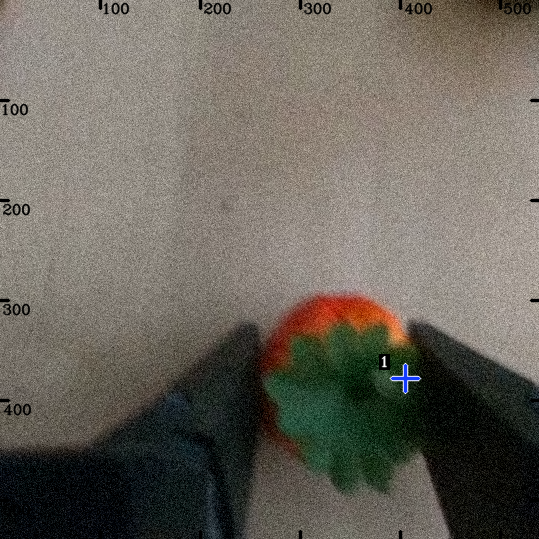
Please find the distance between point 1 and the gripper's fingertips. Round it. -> 1 in
